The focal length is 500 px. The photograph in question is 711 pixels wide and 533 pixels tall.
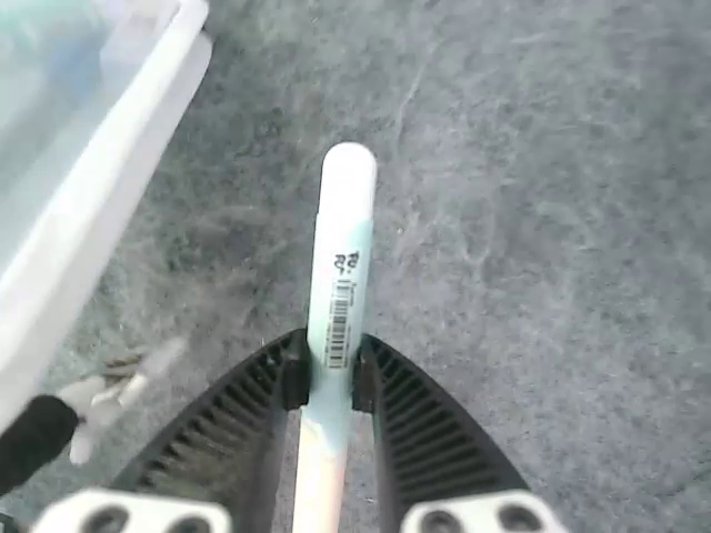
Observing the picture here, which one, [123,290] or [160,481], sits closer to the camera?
[160,481]

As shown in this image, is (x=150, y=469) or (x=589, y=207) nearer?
(x=150, y=469)

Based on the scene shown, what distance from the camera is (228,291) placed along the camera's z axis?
0.244 meters

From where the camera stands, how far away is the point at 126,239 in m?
0.249

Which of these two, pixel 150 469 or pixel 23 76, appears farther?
pixel 23 76

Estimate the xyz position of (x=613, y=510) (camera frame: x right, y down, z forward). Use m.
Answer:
(0.116, 0.114, 0.236)

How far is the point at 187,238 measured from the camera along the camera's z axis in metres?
0.244

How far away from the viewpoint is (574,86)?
0.746ft

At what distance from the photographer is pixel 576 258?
0.231 meters

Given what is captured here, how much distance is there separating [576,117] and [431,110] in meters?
0.065

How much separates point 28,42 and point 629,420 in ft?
1.127

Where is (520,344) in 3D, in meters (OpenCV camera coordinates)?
(0.072, 0.037, 0.236)

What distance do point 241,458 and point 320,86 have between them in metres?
0.192

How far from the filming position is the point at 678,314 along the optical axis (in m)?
0.231

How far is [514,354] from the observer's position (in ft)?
0.776

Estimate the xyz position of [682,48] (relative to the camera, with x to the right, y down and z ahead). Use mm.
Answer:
(142, -98, 225)

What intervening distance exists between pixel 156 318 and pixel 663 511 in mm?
261

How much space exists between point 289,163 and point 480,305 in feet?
0.371

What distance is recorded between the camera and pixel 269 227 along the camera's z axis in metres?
0.240

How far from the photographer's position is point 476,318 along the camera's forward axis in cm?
23.7

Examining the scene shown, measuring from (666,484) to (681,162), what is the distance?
149 mm
